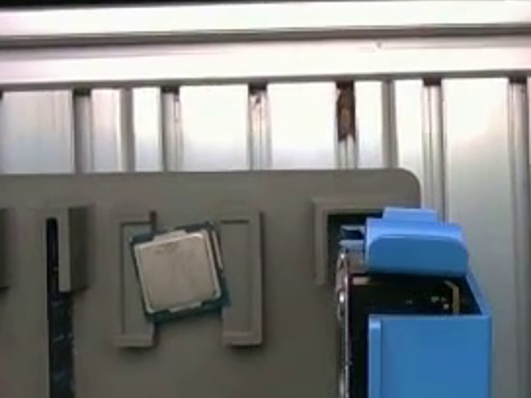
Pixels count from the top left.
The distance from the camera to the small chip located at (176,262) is 33.1 cm.
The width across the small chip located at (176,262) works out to 3.6 cm.
